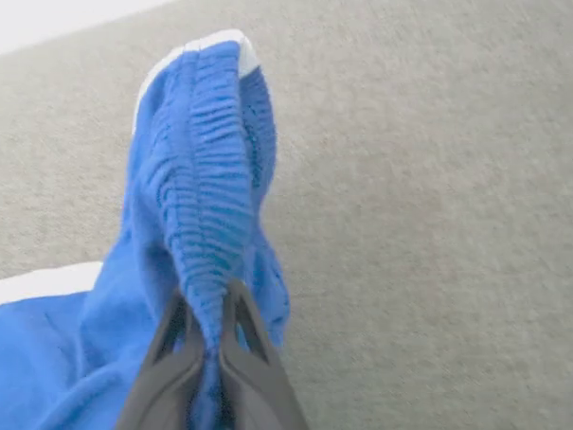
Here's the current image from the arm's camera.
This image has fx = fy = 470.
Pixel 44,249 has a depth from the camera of 230 mm.
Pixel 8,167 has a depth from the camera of 274 mm.
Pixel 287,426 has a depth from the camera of 65 mm.
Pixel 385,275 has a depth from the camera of 194 mm.
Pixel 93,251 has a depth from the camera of 224 mm.
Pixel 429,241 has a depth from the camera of 199 mm.
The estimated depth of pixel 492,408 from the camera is 165 mm.
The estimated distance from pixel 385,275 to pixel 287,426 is 135 mm.
